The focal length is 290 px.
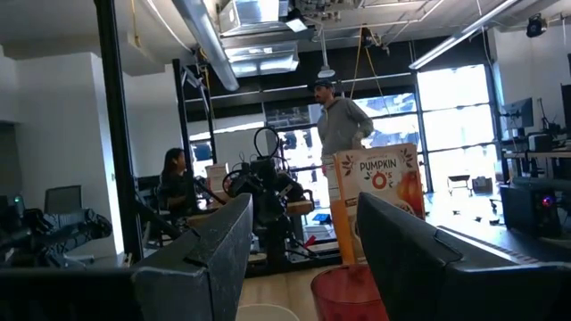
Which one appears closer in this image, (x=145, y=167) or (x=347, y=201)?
(x=347, y=201)

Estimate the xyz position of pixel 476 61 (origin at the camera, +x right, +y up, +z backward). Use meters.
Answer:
(2.839, 1.457, -4.224)

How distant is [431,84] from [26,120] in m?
5.188

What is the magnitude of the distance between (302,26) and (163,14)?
57.75 inches

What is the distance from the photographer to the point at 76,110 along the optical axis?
10.514 feet

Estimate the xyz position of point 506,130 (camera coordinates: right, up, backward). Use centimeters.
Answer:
(285.8, 39.1, -369.0)

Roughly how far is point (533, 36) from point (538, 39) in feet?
0.378

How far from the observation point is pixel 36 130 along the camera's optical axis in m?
3.168

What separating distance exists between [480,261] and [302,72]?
4546 millimetres

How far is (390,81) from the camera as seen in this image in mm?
4335

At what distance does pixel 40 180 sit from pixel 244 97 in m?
2.686

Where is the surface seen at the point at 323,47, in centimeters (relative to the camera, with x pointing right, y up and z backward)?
(58.0, 165.4, -422.9)

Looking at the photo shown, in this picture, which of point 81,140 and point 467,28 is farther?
point 467,28

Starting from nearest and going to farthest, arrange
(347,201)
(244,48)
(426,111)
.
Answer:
(347,201) → (244,48) → (426,111)

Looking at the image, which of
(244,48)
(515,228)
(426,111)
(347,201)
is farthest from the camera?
(426,111)

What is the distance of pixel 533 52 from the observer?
12.461ft

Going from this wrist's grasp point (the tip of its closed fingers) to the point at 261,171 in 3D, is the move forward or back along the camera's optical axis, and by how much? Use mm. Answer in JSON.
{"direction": "forward", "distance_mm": 530}

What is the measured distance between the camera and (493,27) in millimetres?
3928

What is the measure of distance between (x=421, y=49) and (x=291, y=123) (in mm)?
2242

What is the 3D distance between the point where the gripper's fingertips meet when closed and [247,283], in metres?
0.592

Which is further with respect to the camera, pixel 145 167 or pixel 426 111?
pixel 426 111

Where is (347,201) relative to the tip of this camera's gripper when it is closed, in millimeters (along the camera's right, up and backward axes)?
(138, -75, -569)

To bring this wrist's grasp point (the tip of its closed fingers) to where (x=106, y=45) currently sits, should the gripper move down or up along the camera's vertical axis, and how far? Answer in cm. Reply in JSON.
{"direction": "up", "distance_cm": 28.3}

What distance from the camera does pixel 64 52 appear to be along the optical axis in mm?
3241

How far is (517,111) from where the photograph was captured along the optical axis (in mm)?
3610

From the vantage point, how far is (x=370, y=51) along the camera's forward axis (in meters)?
4.366

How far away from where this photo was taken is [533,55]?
3.800 m
